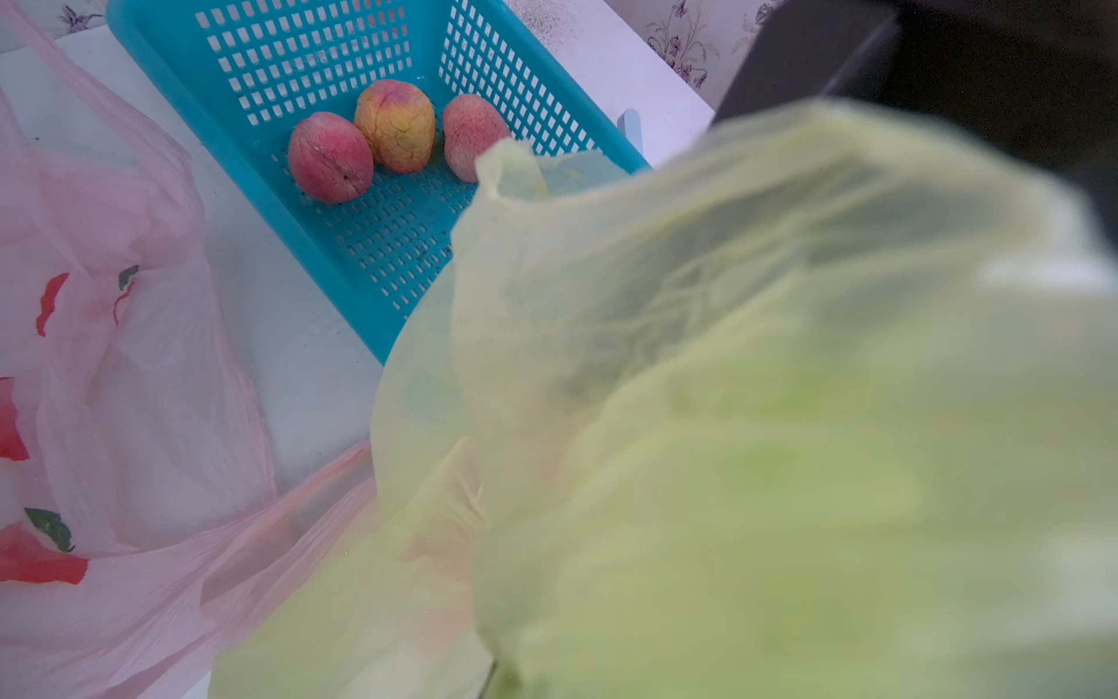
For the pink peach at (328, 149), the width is 6.1 centimeters.
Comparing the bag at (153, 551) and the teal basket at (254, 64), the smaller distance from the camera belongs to the bag.
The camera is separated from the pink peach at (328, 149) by 30.0 centimeters.
